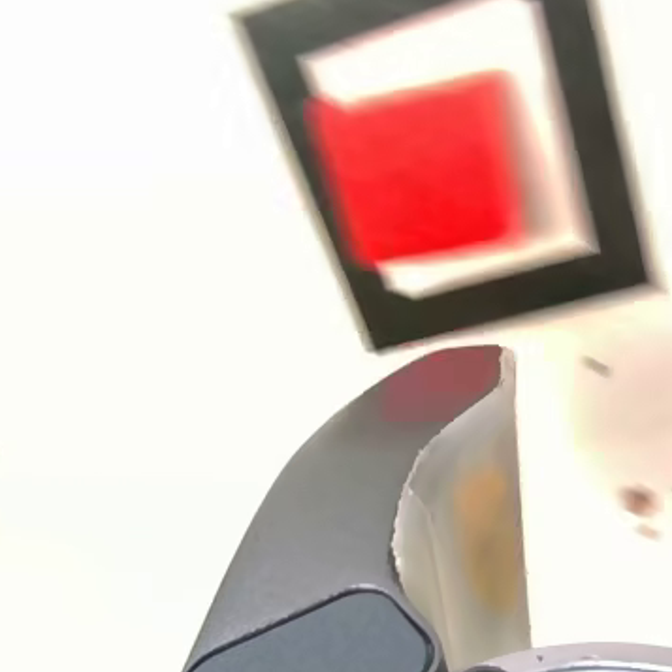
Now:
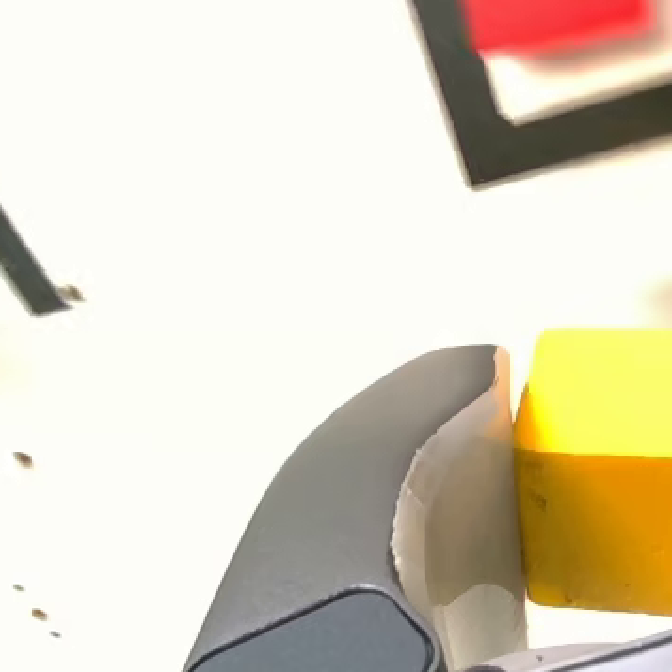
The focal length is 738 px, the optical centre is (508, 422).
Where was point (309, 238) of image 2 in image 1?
[219, 398]
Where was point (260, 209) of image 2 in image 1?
[169, 374]
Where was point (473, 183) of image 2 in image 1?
[377, 348]
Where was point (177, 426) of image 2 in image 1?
[93, 571]
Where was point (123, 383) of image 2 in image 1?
[34, 532]
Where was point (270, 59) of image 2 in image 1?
[172, 242]
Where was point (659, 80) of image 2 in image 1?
[543, 262]
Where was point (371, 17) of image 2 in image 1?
[269, 208]
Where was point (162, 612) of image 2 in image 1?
out of view
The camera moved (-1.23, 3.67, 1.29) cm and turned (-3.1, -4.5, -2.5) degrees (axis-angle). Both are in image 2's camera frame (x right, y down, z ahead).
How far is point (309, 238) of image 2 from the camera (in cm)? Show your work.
Match in image 1: (219, 398)
Lens distortion: small
With the camera's turn undone = (219, 398) rotated by (3.1, 4.5, 2.5) degrees = (285, 348)
Shift in y = 348 - 238 = 110 px
Pixels from centre = 348 - 422 = -74 px
Depth = (focal length * move down - pixels from centre * move ahead) / shift = (738 * 3.67 - (-74) * 1.29) / 110 = (2708.46 - (-95.46)) / 110 = 2803.92 / 110 = 25.5 cm
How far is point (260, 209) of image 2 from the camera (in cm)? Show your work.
Match in image 1: (169, 374)
Lens distortion: small
With the camera's turn undone = (169, 374) rotated by (3.1, 4.5, 2.5) degrees = (238, 323)
Shift in y = 323 - 209 = 114 px
Pixels from centre = 323 - 422 = -99 px
Depth = (focal length * move down - pixels from centre * move ahead) / shift = (738 * 3.67 - (-99) * 1.29) / 114 = (2708.46 - (-127.71)) / 114 = 2836.17 / 114 = 24.9 cm
